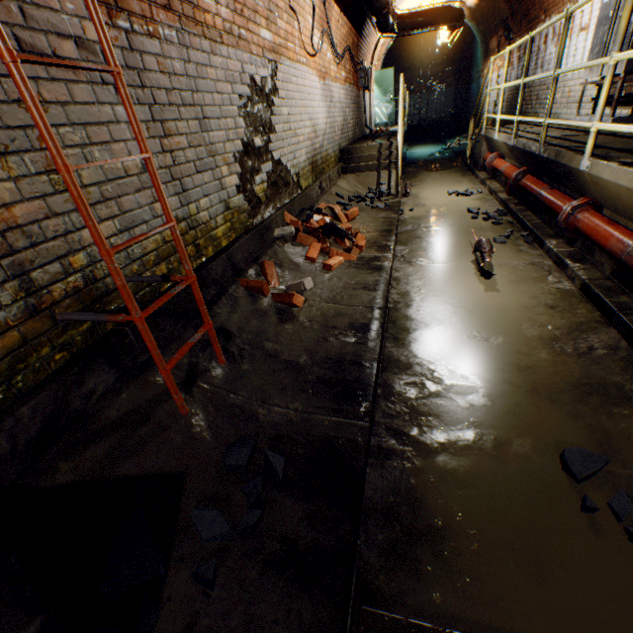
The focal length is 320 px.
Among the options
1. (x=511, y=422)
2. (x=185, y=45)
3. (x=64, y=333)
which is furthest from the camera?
(x=185, y=45)

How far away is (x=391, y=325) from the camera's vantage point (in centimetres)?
276

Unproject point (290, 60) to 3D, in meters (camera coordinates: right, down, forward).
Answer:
(-0.36, -3.53, 4.37)

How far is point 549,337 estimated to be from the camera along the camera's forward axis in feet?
7.72

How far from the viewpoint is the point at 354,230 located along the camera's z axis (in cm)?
433

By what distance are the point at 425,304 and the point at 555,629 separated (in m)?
2.25

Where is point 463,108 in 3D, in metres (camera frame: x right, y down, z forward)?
(8.40, -11.90, 18.09)

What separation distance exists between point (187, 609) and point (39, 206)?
1.79m

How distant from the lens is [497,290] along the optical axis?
3.03 metres

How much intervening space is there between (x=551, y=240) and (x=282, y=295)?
3.09 metres

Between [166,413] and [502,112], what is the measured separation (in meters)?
13.6

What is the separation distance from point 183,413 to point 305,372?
30.8 inches

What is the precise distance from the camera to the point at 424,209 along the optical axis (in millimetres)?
5777

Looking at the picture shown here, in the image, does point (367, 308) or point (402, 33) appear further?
point (402, 33)

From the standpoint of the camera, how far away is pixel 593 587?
116cm

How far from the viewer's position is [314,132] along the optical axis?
5574mm

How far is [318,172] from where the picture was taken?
234 inches

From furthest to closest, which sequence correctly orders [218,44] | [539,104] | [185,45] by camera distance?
1. [539,104]
2. [218,44]
3. [185,45]

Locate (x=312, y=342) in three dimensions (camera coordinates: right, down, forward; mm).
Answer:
(-34, 199, 2408)

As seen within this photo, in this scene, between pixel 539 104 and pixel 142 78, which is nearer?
pixel 142 78

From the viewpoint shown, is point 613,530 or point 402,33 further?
point 402,33

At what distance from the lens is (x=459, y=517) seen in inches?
55.6

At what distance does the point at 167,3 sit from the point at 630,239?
3.74 meters
